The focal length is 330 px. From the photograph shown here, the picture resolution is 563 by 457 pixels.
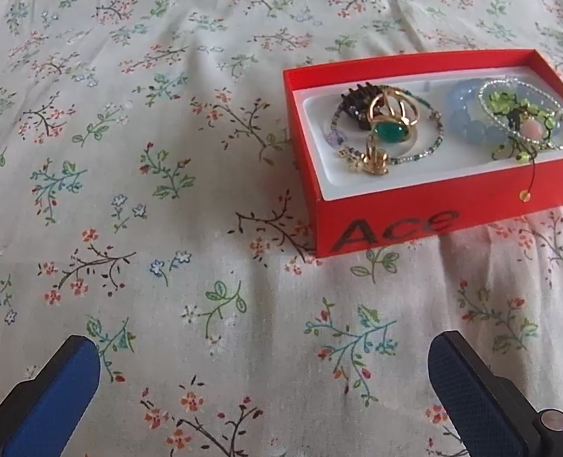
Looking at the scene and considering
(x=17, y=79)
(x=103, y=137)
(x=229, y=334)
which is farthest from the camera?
(x=17, y=79)

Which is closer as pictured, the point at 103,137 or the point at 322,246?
the point at 322,246

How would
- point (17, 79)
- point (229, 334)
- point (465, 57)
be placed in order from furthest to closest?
point (17, 79) > point (465, 57) > point (229, 334)

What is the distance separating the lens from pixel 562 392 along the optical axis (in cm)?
15.7

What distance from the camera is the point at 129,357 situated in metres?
0.19

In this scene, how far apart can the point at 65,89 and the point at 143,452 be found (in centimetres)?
29.0

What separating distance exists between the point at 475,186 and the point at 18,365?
26.0cm

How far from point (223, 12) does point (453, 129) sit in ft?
0.93

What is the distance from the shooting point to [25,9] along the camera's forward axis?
1.303 ft

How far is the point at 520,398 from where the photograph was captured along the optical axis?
0.07 metres

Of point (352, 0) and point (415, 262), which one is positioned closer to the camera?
point (415, 262)

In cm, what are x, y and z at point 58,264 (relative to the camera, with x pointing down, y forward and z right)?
(2.3, 21.3, -13.3)

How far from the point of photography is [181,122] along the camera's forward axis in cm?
26.7

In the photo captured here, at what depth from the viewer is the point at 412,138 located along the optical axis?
0.655 ft

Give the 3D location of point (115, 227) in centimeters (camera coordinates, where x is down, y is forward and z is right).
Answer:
(0.0, 22.7, -10.0)

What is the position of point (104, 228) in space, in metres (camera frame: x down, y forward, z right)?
(0.001, 0.227, -0.107)

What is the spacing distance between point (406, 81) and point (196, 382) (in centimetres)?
20.4

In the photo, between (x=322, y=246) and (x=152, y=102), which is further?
(x=152, y=102)

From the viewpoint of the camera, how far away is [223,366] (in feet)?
0.61

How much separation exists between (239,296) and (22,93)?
293 millimetres

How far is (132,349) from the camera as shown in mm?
189

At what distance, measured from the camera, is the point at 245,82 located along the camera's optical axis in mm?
289

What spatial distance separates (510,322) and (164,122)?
0.835 feet
